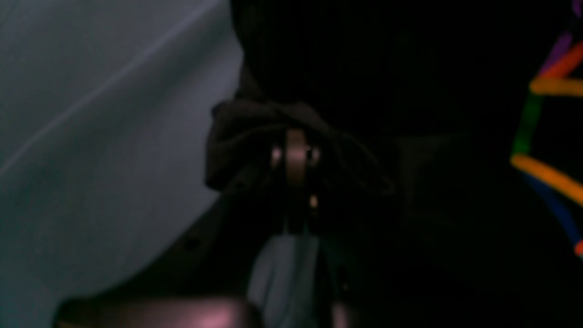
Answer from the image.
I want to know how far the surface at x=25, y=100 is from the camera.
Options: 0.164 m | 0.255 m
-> 0.164 m
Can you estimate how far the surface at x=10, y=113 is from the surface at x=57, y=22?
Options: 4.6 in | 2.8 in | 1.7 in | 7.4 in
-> 2.8 in
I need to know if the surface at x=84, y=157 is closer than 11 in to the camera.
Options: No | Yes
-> Yes
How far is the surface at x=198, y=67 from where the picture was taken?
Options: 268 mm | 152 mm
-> 152 mm
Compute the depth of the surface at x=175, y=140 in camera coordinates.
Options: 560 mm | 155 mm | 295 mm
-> 155 mm
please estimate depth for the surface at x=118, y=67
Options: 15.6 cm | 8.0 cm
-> 15.6 cm
